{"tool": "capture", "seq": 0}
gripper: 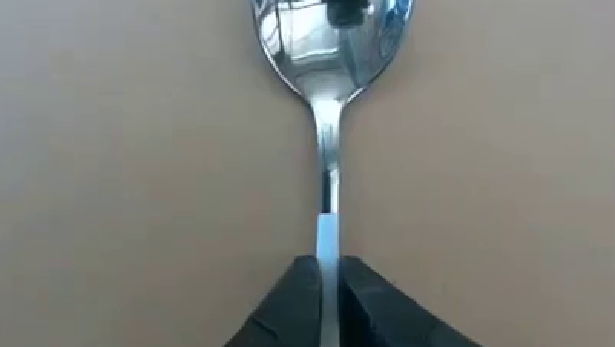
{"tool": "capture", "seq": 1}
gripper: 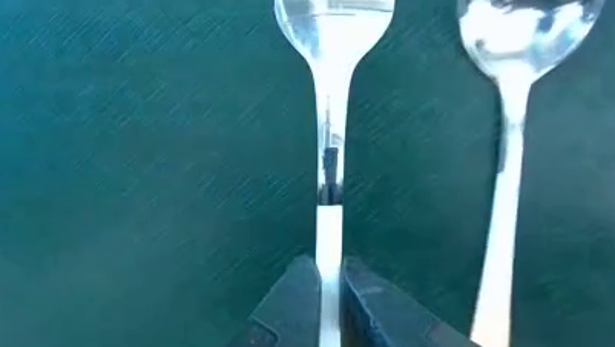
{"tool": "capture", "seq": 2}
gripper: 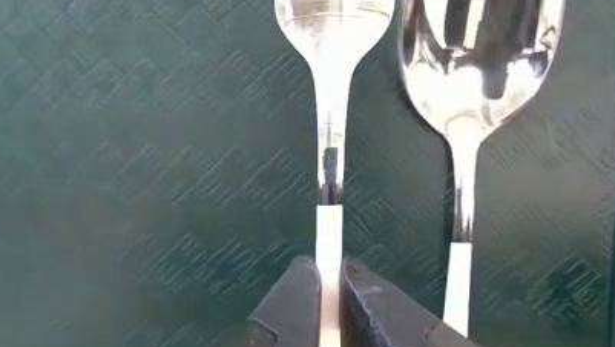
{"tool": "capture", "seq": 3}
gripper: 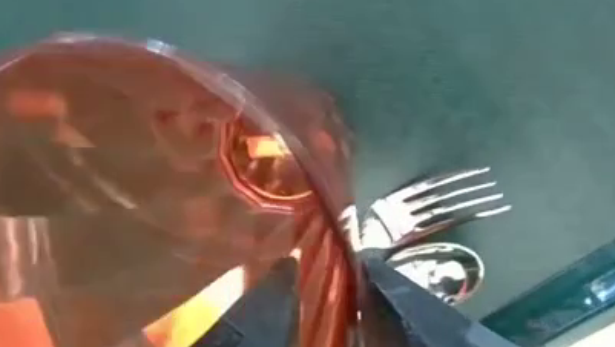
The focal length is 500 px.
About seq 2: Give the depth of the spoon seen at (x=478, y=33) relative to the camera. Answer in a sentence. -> The range from the camera to the spoon seen at (x=478, y=33) is 11.6 cm.
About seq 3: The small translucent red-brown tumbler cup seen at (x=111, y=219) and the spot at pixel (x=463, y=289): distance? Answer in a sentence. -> distance from the small translucent red-brown tumbler cup seen at (x=111, y=219) to the spot at pixel (x=463, y=289) is roughly 16.4 cm
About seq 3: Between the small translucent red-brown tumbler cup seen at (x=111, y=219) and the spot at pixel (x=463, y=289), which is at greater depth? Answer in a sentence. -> For the small translucent red-brown tumbler cup seen at (x=111, y=219) versus the spot at pixel (x=463, y=289), the deeper object is the spot at pixel (x=463, y=289).
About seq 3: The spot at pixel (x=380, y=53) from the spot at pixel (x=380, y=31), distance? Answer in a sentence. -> The direct distance between the spot at pixel (x=380, y=53) and the spot at pixel (x=380, y=31) works out to 0.9 cm.
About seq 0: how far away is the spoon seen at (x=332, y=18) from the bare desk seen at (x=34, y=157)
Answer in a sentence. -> Taking depth into account, the bare desk seen at (x=34, y=157) and the spoon seen at (x=332, y=18) are 7.3 cm apart.
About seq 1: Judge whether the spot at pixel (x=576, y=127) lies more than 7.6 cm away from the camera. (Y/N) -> Y.
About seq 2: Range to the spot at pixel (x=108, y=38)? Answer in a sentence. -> The z-distance from the camera to the spot at pixel (x=108, y=38) is 13.5 cm.
